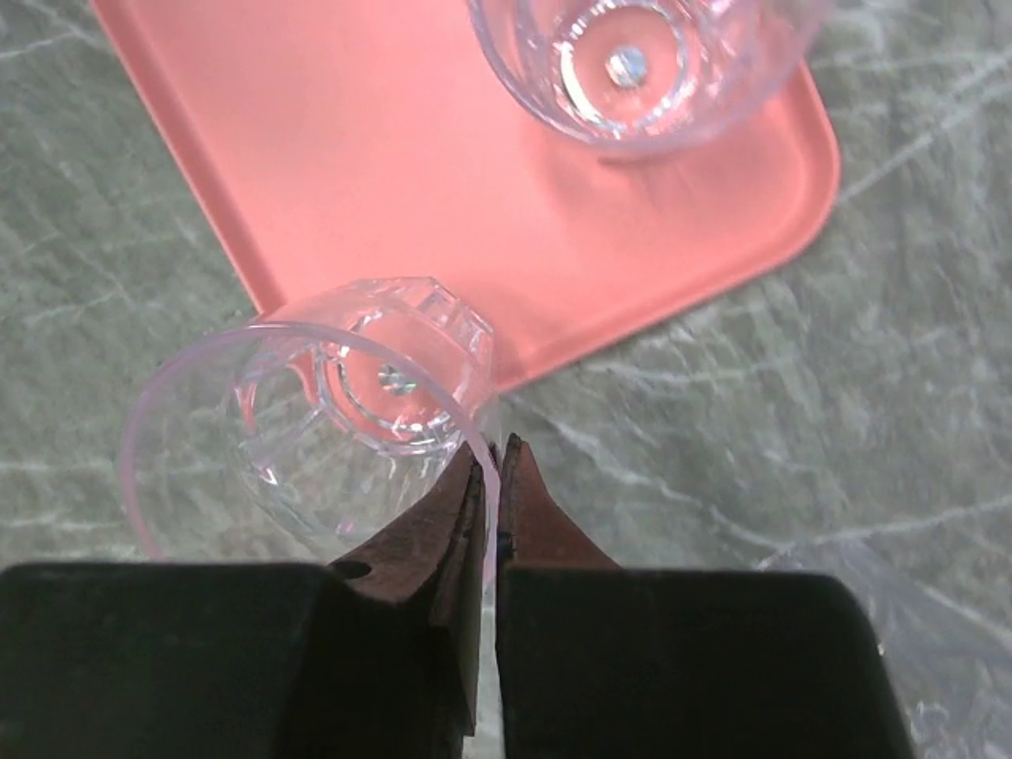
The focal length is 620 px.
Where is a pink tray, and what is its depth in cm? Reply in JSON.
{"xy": [350, 143], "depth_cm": 24.2}
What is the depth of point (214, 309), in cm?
26.4
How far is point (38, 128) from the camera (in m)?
0.26
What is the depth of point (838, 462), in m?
0.25
